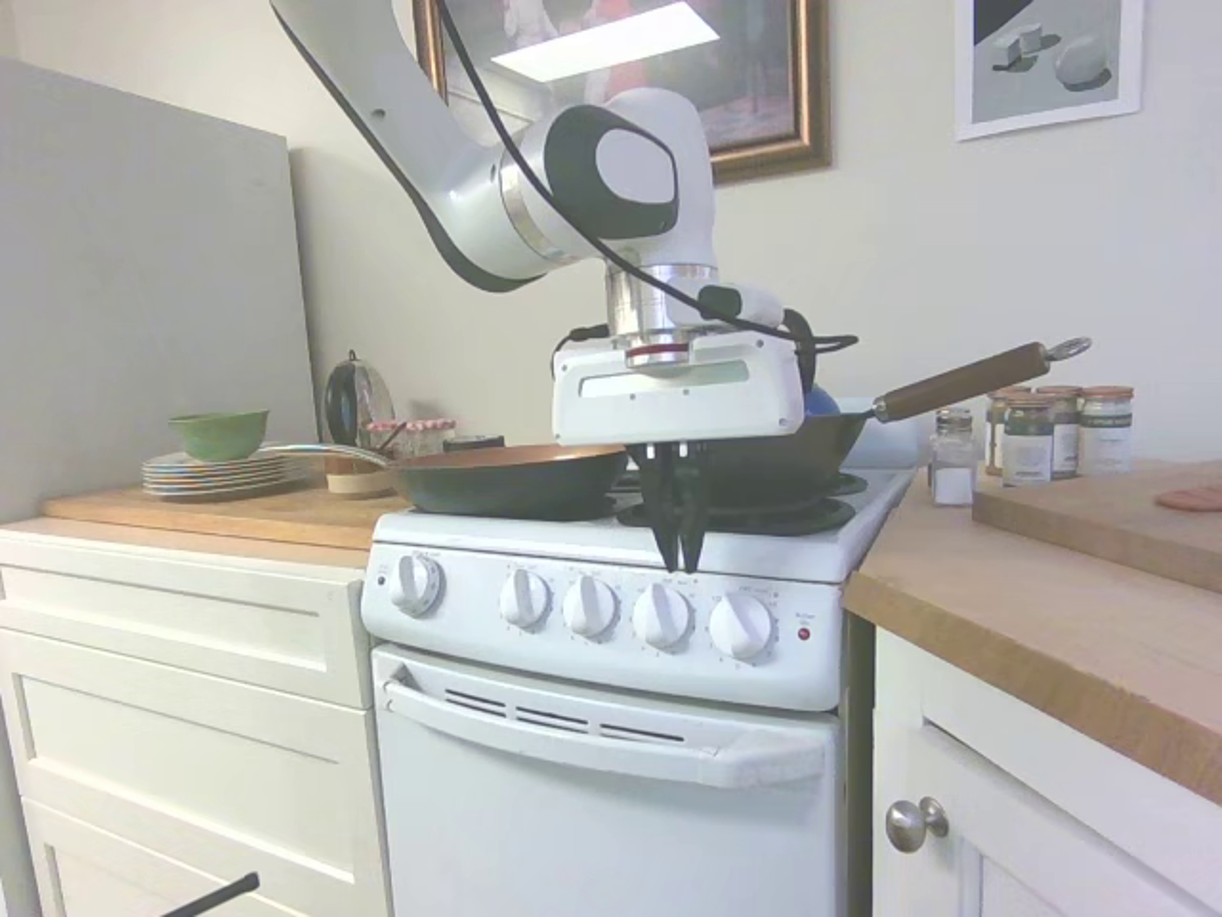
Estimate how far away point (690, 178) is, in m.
0.535
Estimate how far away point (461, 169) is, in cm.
53.3
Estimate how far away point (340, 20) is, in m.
0.440
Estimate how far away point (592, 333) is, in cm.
60.4
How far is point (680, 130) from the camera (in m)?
0.534
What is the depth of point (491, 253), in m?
0.529
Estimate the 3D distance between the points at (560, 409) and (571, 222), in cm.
17.5
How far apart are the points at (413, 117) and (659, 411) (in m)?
0.264
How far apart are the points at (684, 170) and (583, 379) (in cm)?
17.1
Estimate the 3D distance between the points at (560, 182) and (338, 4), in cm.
15.6
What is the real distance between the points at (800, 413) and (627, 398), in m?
0.131
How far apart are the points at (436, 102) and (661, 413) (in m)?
0.269
